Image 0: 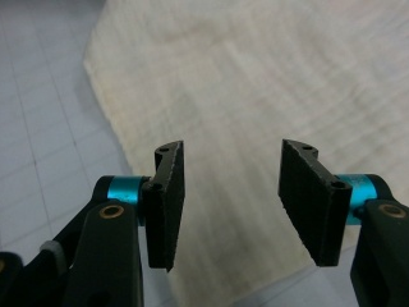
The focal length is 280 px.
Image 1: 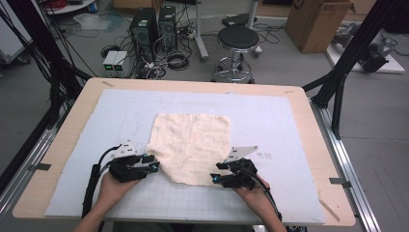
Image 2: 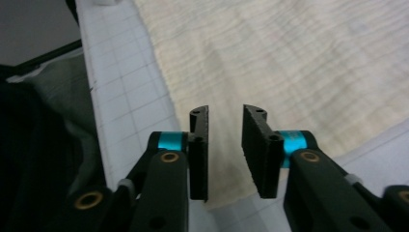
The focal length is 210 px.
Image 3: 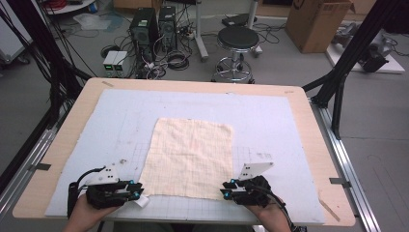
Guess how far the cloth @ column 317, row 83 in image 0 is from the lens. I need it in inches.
It's about 6.2 in away.

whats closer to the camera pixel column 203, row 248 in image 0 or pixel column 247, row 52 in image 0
Looks like pixel column 203, row 248 in image 0.

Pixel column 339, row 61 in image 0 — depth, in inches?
Maybe 6.4 in.

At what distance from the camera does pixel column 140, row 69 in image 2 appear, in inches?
That's 7.0 in.

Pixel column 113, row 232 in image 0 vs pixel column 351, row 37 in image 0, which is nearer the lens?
pixel column 113, row 232 in image 0

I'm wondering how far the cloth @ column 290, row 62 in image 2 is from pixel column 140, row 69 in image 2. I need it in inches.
That's roughly 4.7 in.

